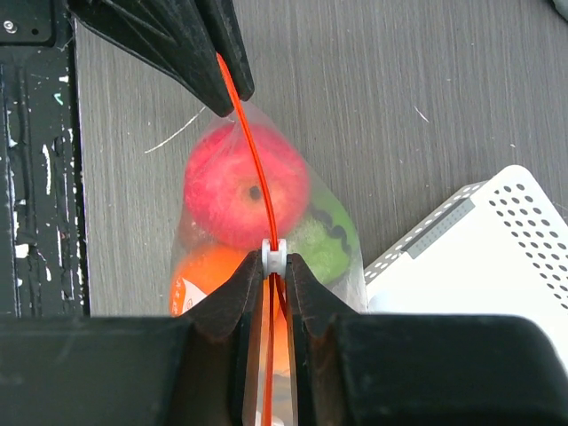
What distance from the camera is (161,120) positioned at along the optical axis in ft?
1.188

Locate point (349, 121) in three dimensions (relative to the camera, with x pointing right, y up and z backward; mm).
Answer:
(78, 107, -390)

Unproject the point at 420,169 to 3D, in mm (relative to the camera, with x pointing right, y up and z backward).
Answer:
(162, 54, -401)

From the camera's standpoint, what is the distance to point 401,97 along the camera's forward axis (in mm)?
400

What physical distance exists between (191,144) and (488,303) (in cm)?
38.2

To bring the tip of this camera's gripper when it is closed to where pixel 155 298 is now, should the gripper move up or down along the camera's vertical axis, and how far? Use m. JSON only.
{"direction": "down", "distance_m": 0.066}

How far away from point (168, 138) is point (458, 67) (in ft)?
1.134

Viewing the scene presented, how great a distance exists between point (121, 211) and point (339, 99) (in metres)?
0.263

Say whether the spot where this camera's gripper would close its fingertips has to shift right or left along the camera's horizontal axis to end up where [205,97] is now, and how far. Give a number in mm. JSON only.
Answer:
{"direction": "left", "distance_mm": 29}

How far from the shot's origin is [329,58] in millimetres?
389

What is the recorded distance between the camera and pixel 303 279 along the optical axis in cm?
10.9

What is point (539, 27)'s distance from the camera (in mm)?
426

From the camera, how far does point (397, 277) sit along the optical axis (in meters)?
0.391

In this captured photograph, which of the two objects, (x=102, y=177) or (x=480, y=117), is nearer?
(x=102, y=177)

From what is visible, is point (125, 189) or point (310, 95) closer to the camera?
point (125, 189)

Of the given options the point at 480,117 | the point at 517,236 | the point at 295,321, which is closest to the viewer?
the point at 295,321

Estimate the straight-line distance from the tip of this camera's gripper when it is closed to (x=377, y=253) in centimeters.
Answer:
26.7

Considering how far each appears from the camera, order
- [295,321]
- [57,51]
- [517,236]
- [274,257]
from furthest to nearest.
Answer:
1. [517,236]
2. [57,51]
3. [274,257]
4. [295,321]

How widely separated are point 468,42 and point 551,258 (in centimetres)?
26.6

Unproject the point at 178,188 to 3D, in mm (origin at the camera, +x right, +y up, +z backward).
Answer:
(-105, 30, -364)

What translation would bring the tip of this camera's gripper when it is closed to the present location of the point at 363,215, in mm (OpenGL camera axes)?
(96, 20, -240)

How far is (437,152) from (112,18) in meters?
0.364

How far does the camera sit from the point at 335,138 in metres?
0.387

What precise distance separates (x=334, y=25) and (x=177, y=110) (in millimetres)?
200

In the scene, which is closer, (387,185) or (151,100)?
(151,100)

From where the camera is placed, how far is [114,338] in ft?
0.107

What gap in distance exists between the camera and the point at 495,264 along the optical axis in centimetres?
40.5
